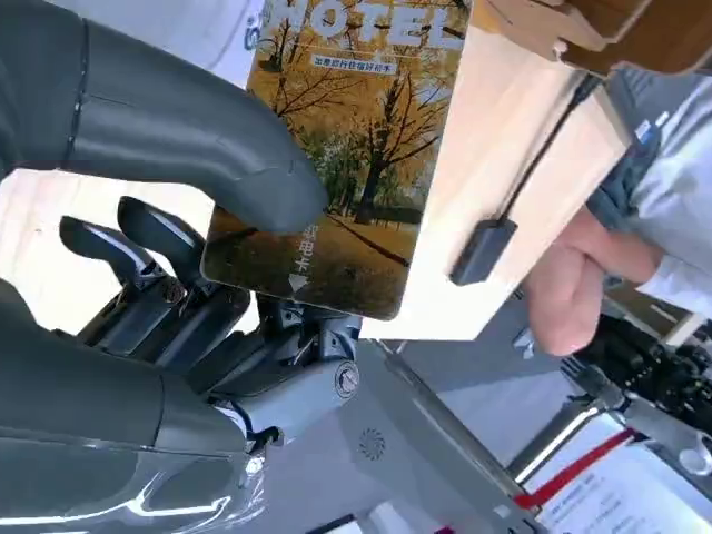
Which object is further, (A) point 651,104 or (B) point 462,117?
(A) point 651,104

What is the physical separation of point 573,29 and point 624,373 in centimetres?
203.2

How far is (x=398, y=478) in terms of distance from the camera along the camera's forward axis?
141.8cm

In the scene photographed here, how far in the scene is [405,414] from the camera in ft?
4.989

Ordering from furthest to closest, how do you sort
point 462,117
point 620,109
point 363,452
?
point 363,452 > point 620,109 > point 462,117

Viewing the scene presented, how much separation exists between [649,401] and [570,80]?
5.730 ft

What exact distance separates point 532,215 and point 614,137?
120 millimetres

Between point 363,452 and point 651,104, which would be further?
point 363,452

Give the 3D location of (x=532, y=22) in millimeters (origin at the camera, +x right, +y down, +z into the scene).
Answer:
(68, -95, 193)

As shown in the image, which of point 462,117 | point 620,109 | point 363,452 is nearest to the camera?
point 462,117

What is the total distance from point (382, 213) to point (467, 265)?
1.231 feet

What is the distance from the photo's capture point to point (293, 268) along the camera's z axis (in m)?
0.124

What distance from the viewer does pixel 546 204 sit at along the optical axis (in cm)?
53.6

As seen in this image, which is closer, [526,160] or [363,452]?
[526,160]

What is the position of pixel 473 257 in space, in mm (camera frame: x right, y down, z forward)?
(112, -9, 477)

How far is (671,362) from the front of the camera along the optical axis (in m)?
1.911

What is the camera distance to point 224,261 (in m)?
0.128

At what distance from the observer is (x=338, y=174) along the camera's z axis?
0.397 feet

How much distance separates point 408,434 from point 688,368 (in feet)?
3.826

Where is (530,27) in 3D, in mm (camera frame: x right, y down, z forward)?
(70, -97, 201)

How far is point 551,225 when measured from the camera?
58.0 centimetres

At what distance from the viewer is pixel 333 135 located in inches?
4.77

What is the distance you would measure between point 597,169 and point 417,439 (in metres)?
1.073
